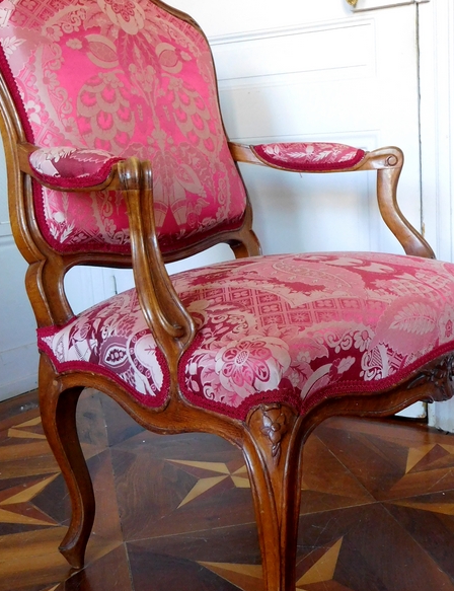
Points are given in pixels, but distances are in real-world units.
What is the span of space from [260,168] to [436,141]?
476 mm

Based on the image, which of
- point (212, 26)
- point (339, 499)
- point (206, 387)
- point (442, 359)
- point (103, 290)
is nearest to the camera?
point (206, 387)

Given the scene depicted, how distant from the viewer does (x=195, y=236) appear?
4.43ft

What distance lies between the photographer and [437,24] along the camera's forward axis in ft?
5.21

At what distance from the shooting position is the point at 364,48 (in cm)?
169

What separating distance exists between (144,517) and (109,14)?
0.95 meters

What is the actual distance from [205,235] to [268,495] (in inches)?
25.9

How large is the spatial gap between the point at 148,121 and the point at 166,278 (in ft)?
1.52

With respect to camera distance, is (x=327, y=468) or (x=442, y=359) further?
(x=327, y=468)

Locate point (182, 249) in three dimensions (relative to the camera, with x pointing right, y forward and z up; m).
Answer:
(-0.08, 1.35, 0.09)

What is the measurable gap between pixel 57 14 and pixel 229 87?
0.73 metres

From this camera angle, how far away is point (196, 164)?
1.32 m

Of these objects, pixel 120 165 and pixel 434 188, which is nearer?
pixel 120 165

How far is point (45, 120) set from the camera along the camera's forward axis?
1147 mm

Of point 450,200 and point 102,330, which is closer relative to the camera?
point 102,330

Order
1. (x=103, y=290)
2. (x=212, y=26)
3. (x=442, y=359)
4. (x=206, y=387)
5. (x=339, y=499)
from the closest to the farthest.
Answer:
(x=206, y=387)
(x=442, y=359)
(x=339, y=499)
(x=212, y=26)
(x=103, y=290)

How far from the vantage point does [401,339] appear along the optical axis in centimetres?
94

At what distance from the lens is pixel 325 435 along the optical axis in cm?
175

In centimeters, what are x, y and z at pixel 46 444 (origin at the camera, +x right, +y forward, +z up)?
(-46, 180, -38)

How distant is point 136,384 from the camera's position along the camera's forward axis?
96 centimetres

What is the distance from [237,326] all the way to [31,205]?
450 millimetres

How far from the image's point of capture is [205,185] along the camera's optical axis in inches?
52.6

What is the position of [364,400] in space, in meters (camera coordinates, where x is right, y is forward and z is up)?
(0.18, 0.94, -0.14)
